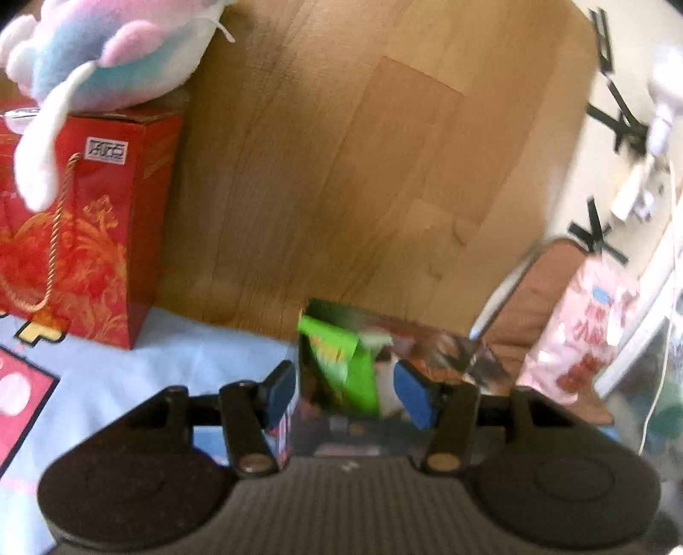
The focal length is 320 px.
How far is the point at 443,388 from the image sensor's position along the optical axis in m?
0.10

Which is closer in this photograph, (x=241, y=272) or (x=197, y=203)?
(x=197, y=203)

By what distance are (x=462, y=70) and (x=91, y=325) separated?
409 millimetres

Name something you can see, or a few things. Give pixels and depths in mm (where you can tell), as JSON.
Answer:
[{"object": "red gift bag", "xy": [86, 222], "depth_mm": 162}, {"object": "pink packet", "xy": [585, 329], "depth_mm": 343}, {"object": "wooden board", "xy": [342, 171], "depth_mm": 287}, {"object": "blue cloth", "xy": [179, 363], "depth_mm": 246}, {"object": "brown cushion", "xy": [529, 308], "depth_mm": 414}, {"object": "soft toy", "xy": [111, 56]}]

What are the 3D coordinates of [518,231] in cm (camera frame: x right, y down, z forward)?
(20.3, -7.6, 34.2)

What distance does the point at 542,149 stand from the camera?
0.28m

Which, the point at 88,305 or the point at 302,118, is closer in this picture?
the point at 88,305

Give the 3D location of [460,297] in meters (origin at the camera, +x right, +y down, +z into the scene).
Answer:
(0.146, 0.005, 0.404)

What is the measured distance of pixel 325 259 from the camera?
33.9cm

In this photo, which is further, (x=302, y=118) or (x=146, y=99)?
(x=302, y=118)

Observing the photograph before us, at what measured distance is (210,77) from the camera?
0.713 ft

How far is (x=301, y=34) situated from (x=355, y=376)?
11.13 inches

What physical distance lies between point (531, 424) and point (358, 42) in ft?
0.98

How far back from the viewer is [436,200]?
312mm

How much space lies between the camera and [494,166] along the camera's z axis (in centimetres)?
29.2

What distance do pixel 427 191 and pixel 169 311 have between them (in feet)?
0.96

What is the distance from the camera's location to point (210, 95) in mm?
227

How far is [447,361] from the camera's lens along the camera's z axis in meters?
0.31
